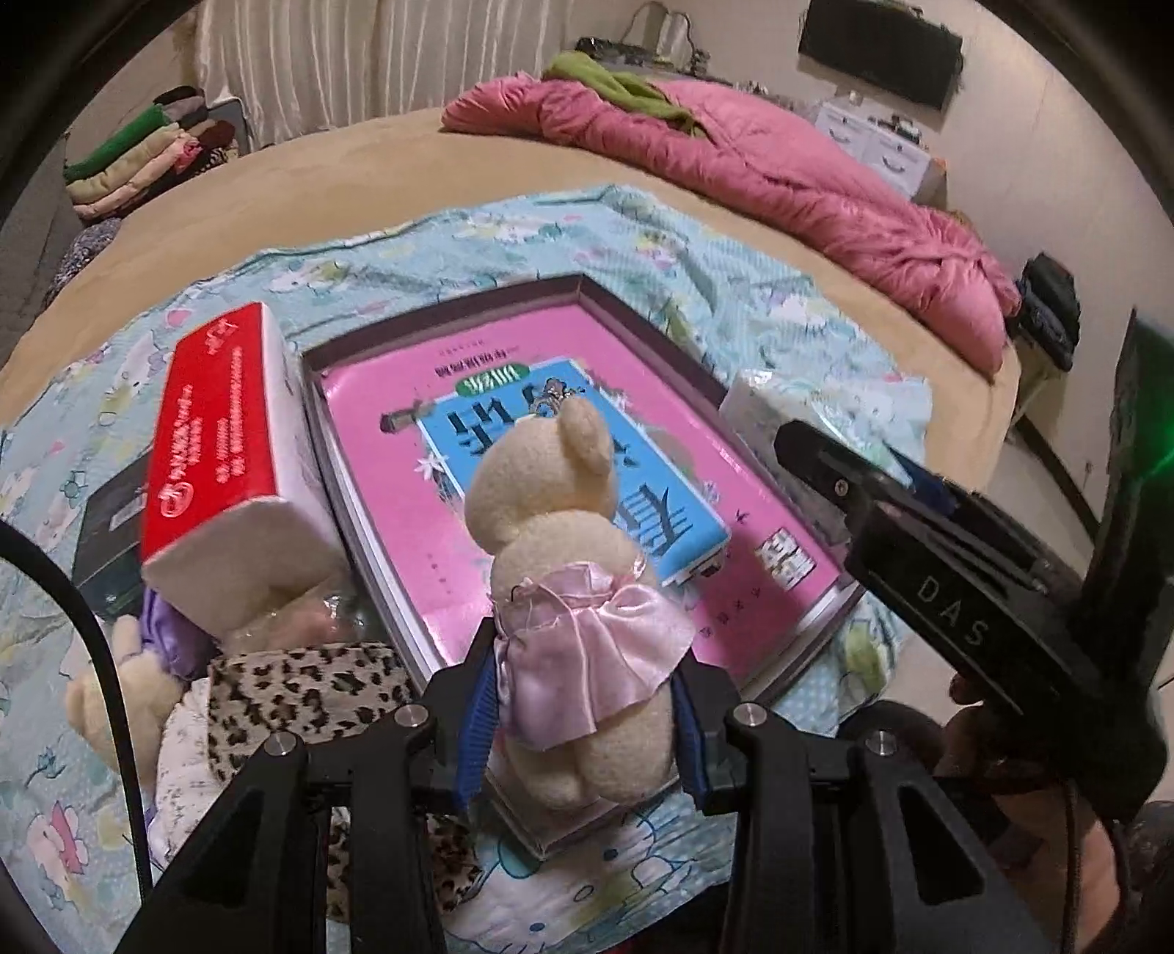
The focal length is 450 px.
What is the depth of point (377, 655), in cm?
14.2
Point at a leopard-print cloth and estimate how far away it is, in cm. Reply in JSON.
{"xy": [323, 693], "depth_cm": 12.1}
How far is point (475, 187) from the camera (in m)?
0.51
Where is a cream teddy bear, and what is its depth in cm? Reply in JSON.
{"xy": [588, 647], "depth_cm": 9.3}
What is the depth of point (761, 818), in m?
0.05
